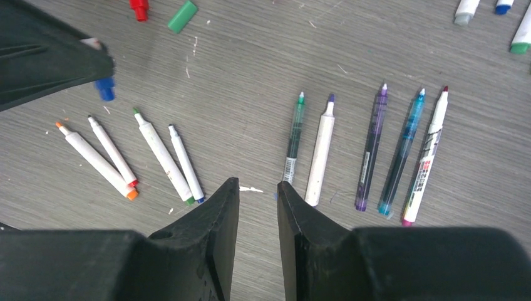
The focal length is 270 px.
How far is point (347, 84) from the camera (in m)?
0.248
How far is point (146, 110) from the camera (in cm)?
27.3
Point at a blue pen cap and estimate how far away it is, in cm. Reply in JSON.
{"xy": [104, 84], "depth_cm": 18.0}
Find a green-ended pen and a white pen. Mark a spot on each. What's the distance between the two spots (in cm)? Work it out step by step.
Green-ended pen: pixel (299, 106), depth ≈ 25.0 cm
White pen: pixel (85, 150), depth ≈ 28.1 cm
Offset across the image ≈ 22.3 cm
Depth offset = 28.1 - 25.0 = 3.1 cm
Straight-line distance = √(offset across the image² + depth offset²) = √(22.3² + 3.1²) = 22.5 cm
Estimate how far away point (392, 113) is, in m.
0.248
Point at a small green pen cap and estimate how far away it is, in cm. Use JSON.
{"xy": [185, 12], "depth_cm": 24.5}
